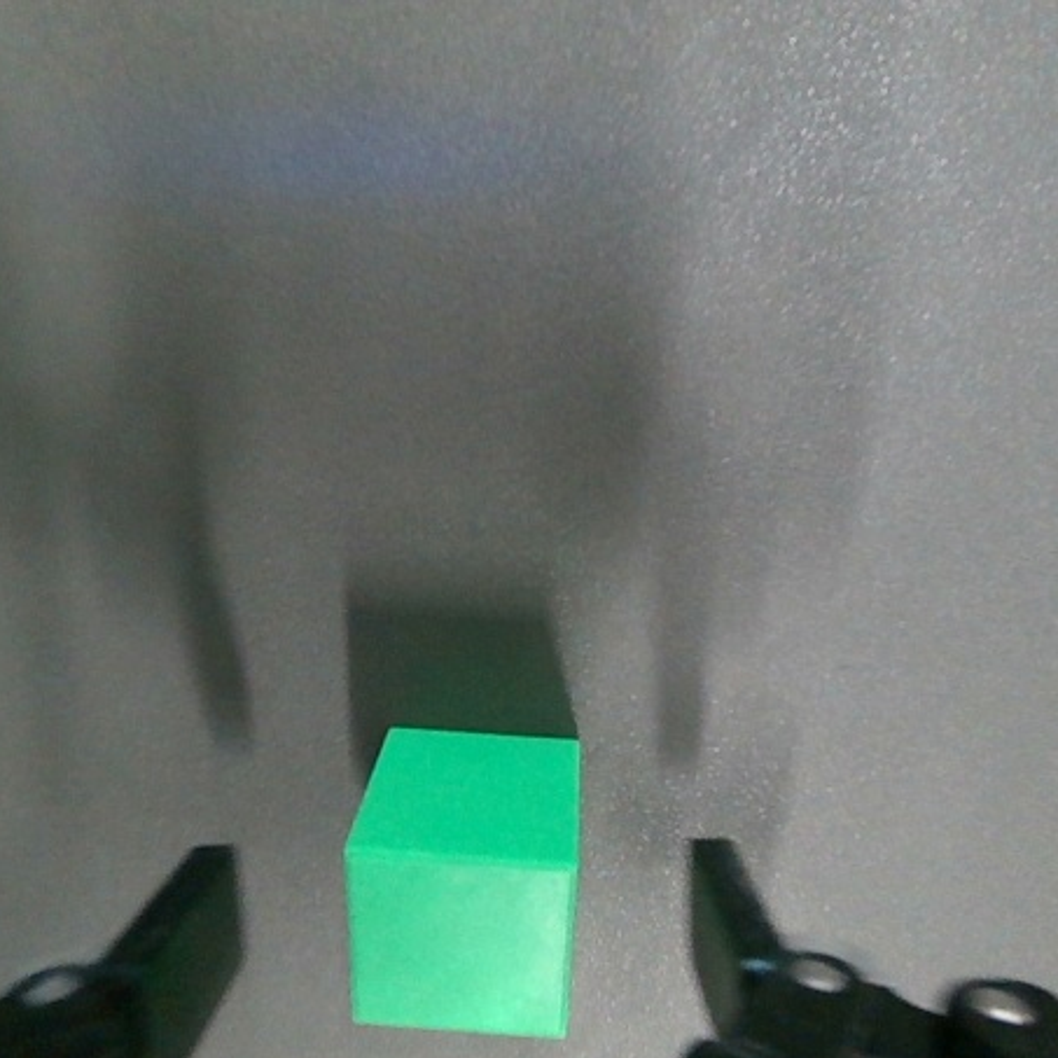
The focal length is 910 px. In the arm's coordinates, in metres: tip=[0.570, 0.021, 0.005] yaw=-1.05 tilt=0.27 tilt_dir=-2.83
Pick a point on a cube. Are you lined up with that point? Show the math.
Cube: pixel (461, 879)
Spot straight below the gripper: (466, 912)
Offset right in the picture ≈ 0.004 m
Offset up in the picture ≈ 0.027 m
Picture right, in the arm's axes = (cos(yaw), sin(yaw)) = (cos(-1.05), sin(-1.05)) = (0.498, -0.867)
Picture up, in the arm's axes = (-sin(yaw), cos(yaw)) = (0.867, 0.498)
Move = offset right × picture right + offset up × picture up = 0.004 × (0.498, -0.867) + 0.027 × (0.867, 0.498) = (0.025, 0.010) m
New position = tip + move = (0.570, 0.021) + (0.025, 0.010) = (0.595, 0.031) m
Length of the move = √(0.025² + 0.010²) = 0.027 m
Lined up (within 0.02 m)? 0.027 ≥ 0.02, so no
